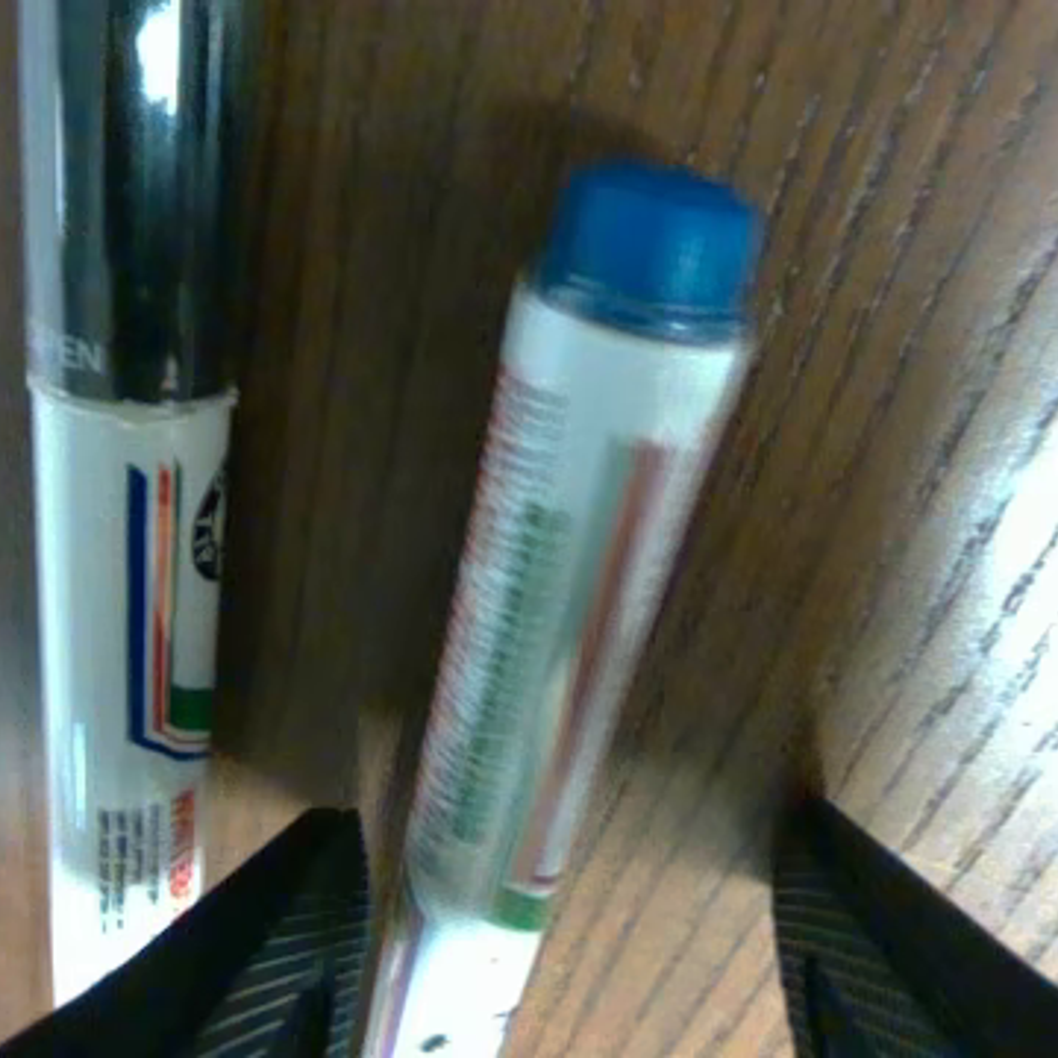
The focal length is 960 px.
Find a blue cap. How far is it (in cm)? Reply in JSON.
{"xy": [650, 251], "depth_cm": 6.1}
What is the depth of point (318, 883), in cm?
8.2
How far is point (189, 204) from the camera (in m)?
0.068
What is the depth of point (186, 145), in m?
0.065
